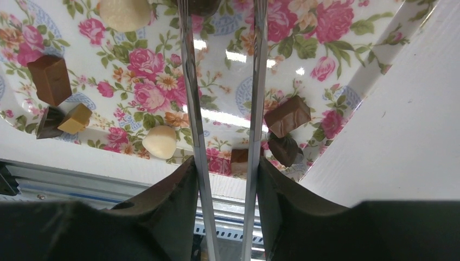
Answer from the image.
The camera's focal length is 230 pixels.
Which one, the flowered tray seen at (x=337, y=39) or the brown bar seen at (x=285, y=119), is farther from the gripper's fingertips? Answer: the flowered tray
Keeping the flowered tray seen at (x=337, y=39) where it is, which way must the brown block seen at (x=48, y=68) be moved to reach it, right or left? Answer: right
Starting from the brown block seen at (x=48, y=68), which way in the image do you go to reach the brown bar: up or down? Answer: down
